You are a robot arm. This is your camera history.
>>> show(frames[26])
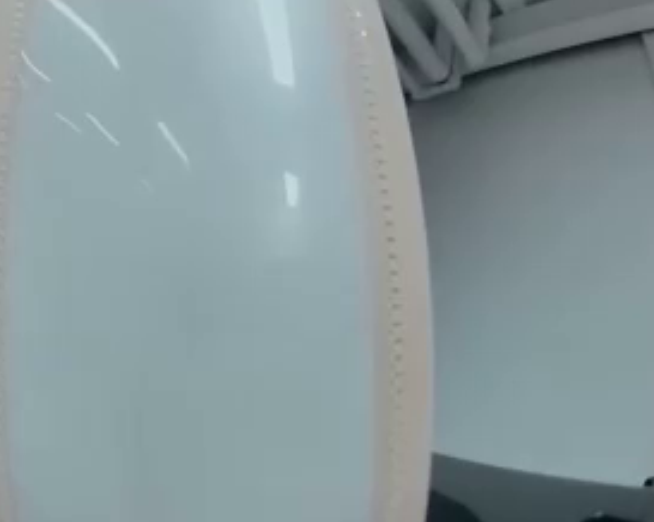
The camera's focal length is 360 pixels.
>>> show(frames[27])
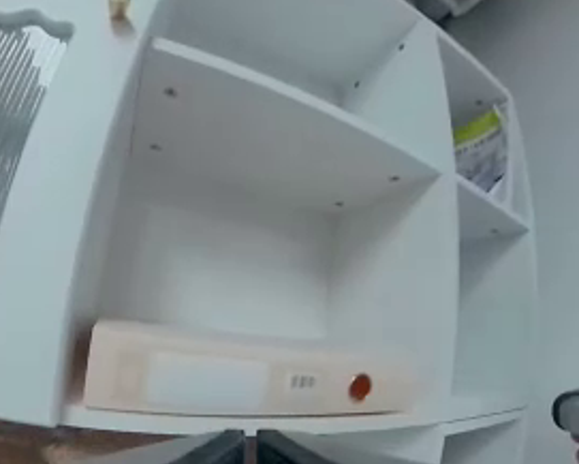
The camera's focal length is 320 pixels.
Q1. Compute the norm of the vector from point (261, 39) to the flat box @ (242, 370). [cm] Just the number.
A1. 60.3

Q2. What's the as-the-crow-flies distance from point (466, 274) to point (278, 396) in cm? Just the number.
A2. 56.4

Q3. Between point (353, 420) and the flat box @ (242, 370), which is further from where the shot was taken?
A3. point (353, 420)

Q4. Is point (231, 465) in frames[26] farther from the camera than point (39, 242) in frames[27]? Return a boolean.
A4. false

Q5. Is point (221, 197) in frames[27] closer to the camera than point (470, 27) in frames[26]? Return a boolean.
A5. true

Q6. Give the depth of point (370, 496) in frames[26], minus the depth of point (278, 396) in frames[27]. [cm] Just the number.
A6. -16.5

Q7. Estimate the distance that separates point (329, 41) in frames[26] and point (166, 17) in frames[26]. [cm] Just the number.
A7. 3.7

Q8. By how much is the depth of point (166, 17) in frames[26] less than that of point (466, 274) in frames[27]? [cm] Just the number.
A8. 58.4

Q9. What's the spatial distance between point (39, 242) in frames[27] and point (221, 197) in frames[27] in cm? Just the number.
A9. 35.5

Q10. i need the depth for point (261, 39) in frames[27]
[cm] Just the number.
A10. 59.1

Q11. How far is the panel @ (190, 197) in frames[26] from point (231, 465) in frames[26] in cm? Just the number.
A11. 5.3

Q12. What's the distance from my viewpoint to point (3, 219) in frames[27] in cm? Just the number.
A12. 16.3

